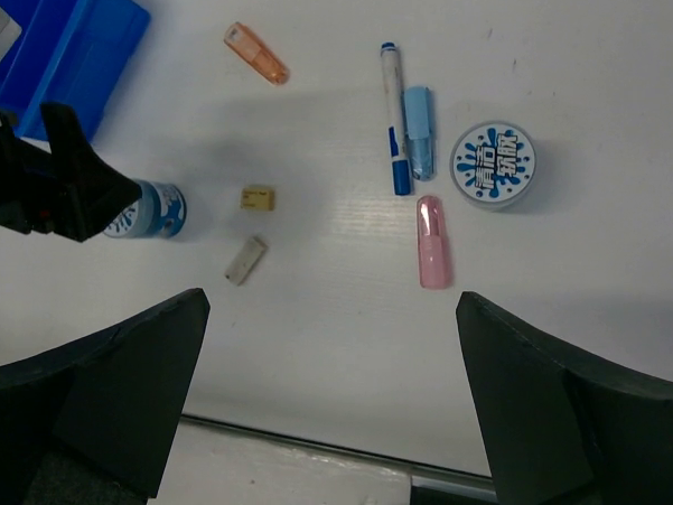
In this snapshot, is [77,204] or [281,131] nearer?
[77,204]

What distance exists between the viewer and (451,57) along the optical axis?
396 mm

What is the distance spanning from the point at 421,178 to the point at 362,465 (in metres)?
0.285

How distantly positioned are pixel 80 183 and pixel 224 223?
0.176 metres

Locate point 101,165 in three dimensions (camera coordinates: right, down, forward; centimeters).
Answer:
(-18.2, -6.8, 34.0)

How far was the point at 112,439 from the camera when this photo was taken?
0.095 meters

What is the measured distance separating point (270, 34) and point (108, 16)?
0.183 m

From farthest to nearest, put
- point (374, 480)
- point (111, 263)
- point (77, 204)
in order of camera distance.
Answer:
point (111, 263) > point (374, 480) > point (77, 204)

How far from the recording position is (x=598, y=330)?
0.361 m

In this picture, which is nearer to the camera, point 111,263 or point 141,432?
point 141,432

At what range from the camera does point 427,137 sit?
395 millimetres

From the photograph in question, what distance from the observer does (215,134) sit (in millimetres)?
488

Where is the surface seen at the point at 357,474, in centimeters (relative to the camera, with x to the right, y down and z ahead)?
(2.1, 21.9, 43.6)

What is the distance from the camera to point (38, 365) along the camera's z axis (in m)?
0.085

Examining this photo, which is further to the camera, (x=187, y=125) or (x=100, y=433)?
(x=187, y=125)

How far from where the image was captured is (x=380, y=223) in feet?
1.392

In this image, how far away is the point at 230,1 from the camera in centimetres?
47.8

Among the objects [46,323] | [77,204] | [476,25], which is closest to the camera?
[77,204]

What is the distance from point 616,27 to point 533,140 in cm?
10.9

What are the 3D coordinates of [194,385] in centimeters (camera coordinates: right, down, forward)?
(-16.2, 15.2, 50.7)

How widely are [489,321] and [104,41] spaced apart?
546 millimetres

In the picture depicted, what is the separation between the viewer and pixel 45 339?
0.590 metres

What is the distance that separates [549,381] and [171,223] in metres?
0.466
